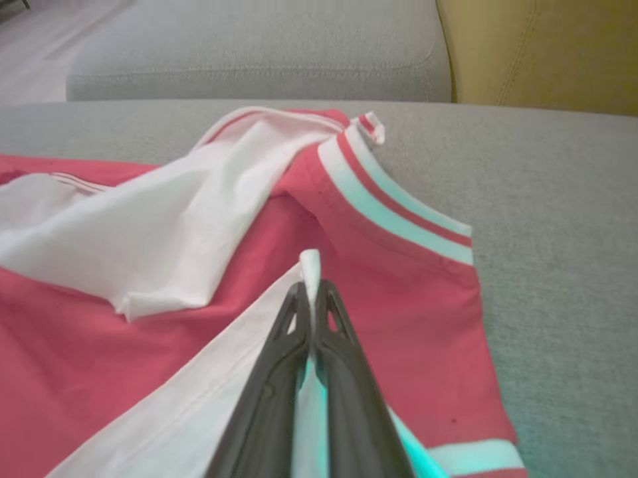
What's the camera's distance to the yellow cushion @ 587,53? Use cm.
30.9 centimeters

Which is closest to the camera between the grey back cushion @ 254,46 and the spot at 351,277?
the spot at 351,277

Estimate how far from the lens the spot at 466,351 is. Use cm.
12.2 centimeters

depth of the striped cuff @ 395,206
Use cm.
12.2 centimeters

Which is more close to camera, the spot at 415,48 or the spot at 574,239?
the spot at 574,239

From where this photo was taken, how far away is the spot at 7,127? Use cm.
28.3 centimeters

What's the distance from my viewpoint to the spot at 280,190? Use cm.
12.2 centimeters

